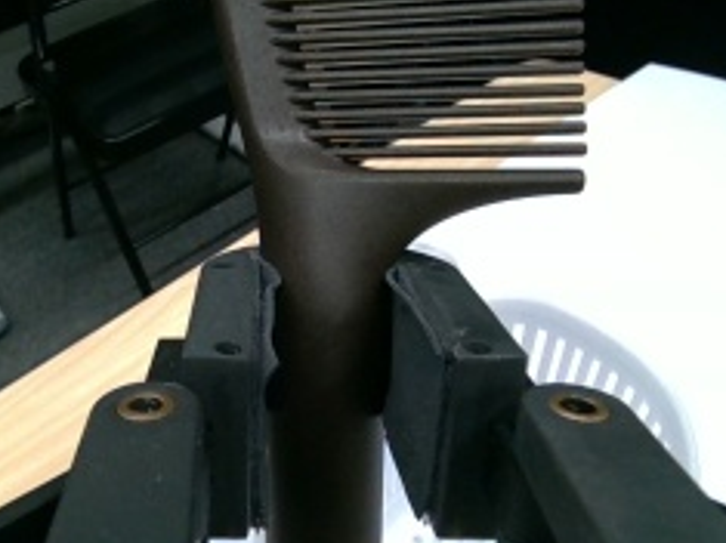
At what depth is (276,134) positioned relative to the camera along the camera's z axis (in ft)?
0.328

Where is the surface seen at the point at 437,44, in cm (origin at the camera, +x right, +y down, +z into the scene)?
(1.0, -3.2, 10.0)

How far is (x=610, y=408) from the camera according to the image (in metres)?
0.077

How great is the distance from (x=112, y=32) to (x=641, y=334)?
1161mm

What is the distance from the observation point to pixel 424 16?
10.0 centimetres

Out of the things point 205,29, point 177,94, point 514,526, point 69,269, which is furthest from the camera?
point 69,269

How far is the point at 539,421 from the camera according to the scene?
2.86 inches

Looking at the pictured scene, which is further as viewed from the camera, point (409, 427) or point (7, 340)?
point (7, 340)

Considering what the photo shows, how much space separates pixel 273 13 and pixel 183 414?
0.203 ft

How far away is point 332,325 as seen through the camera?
0.321 feet

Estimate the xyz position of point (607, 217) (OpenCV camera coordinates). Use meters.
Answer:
(0.141, -0.031, 0.414)

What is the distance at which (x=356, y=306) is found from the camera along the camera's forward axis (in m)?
0.098

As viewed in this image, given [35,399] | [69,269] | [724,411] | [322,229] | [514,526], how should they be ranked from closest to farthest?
1. [514,526]
2. [322,229]
3. [724,411]
4. [35,399]
5. [69,269]

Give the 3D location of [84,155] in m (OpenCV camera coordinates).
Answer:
(-0.453, -0.190, 1.055)

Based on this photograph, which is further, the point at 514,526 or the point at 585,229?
the point at 585,229

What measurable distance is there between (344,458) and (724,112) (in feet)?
1.584

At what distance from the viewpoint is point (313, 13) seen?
0.100 meters

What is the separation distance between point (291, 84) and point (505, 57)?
31mm

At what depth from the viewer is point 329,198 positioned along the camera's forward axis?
9.7 centimetres

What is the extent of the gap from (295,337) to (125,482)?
43 millimetres

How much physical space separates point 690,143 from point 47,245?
138.4cm

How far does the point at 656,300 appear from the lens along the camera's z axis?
36.5cm

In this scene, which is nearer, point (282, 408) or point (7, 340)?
point (282, 408)
